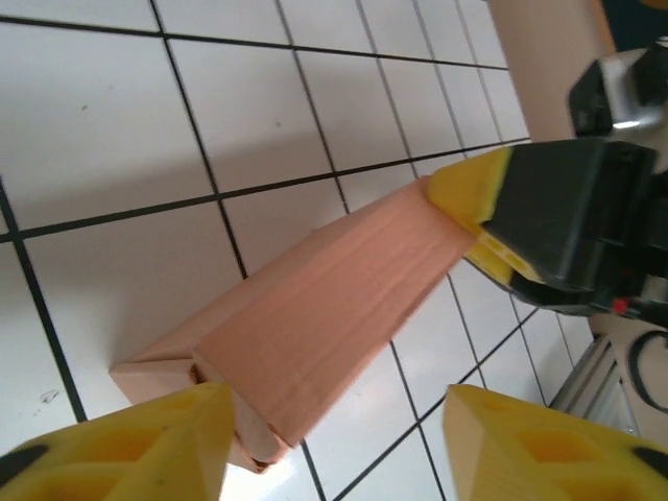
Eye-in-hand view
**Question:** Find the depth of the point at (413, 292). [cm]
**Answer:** roughly 15.7 centimeters

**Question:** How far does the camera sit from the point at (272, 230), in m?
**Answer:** roughly 0.265 meters

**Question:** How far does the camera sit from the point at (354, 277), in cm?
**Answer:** roughly 15.1 centimeters

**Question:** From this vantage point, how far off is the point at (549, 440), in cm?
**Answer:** roughly 7.1 centimeters

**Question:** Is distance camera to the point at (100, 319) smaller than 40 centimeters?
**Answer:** yes

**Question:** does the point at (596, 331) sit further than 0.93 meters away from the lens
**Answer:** no

